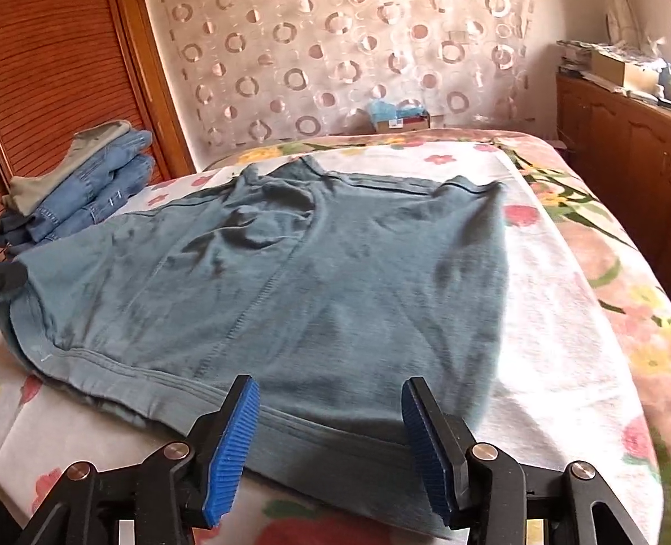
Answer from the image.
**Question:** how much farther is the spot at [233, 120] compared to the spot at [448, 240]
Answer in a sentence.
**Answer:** The spot at [233, 120] sits 1937 mm further back.

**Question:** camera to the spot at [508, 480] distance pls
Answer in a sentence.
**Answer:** It's roughly 62 mm from the lens.

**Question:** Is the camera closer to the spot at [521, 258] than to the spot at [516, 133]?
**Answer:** yep

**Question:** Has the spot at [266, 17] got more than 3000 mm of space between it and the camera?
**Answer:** nope

